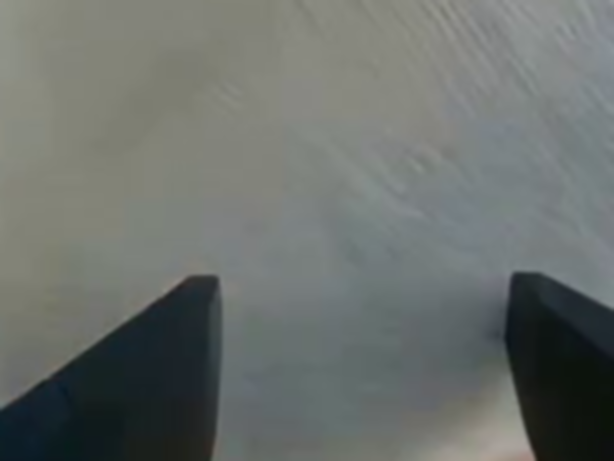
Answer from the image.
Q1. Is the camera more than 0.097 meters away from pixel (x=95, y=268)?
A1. yes

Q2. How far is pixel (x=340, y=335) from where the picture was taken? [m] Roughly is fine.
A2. 0.15 meters

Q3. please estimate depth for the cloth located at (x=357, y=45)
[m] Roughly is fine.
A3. 0.14 meters

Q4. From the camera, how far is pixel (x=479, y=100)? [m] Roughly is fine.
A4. 0.14 meters

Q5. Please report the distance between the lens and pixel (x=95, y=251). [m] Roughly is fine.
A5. 0.15 meters

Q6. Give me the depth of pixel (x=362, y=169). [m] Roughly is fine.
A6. 0.14 meters

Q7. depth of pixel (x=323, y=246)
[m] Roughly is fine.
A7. 0.15 meters

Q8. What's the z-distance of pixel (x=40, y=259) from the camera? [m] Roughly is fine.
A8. 0.15 meters

